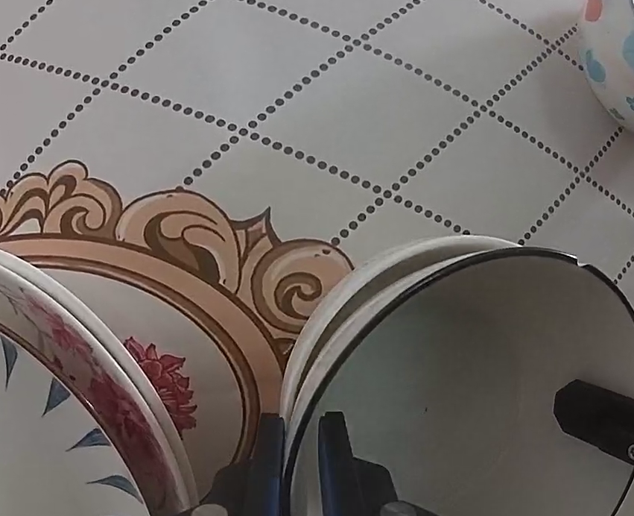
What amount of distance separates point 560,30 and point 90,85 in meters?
0.23

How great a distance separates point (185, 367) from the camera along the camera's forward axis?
176mm

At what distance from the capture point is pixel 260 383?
181 millimetres

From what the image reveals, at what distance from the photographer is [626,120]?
186 millimetres

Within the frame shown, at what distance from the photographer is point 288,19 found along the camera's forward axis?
178 mm

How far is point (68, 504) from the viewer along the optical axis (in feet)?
0.48

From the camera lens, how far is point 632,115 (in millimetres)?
175

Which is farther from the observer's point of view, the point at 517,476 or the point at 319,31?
the point at 319,31

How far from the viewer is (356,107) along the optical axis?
18.3 cm

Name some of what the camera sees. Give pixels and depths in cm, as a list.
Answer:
- black-rimmed white bowl [465,395]: 15.3 cm
- table [160,45]: 17.0 cm

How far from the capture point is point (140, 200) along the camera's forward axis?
17.2 centimetres

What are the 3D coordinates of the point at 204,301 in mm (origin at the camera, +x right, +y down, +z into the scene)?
(-45, 17, 177)

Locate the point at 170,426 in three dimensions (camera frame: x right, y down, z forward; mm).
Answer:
(-50, 57, 142)

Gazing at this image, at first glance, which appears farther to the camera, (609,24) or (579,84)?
(579,84)

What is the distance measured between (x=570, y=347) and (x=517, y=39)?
15.4 centimetres

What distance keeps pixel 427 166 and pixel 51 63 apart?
170mm

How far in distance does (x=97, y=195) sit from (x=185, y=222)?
3.9 centimetres

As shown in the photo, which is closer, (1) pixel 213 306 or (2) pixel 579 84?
(1) pixel 213 306
